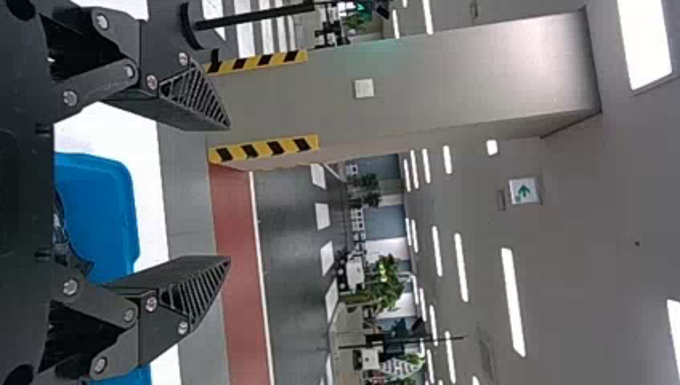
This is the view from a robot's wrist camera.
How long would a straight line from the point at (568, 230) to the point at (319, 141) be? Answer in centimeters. 212.6 centimeters
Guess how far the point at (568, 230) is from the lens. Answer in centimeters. 280.0 centimeters
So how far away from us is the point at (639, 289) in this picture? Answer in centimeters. 211.3 centimeters
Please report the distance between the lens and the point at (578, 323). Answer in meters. 2.826 meters
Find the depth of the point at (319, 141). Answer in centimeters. 238.9 centimeters
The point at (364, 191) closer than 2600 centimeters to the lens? Yep
